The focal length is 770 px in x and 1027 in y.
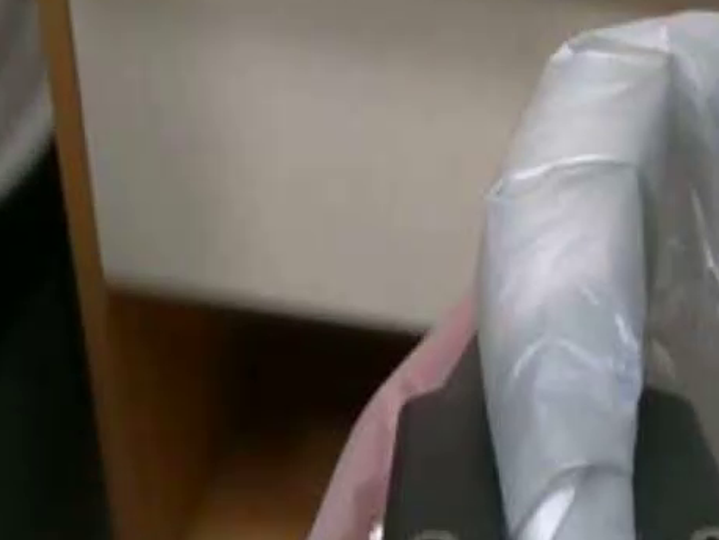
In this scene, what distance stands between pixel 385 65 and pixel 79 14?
0.131m

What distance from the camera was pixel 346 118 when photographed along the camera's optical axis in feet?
1.143

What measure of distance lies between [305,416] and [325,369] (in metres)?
0.055

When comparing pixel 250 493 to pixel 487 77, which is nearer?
pixel 487 77

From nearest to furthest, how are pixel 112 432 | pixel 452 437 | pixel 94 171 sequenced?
1. pixel 452 437
2. pixel 94 171
3. pixel 112 432

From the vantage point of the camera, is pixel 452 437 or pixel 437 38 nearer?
pixel 452 437

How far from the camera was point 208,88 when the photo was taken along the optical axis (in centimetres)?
35.5

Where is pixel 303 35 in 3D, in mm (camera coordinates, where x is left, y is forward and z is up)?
(22, 337, 73)

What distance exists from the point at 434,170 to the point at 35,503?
435 millimetres

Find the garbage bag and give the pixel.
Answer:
(564, 430)

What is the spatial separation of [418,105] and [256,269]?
104mm

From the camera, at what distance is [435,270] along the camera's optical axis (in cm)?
37.0

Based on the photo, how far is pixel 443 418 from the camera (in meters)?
0.123

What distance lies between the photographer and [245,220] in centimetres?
37.8

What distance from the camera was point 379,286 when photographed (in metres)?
0.380

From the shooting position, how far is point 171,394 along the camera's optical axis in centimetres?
52.0

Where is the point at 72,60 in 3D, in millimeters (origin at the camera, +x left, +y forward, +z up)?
(123, 362, 67)

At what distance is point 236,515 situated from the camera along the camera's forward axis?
1.950 ft
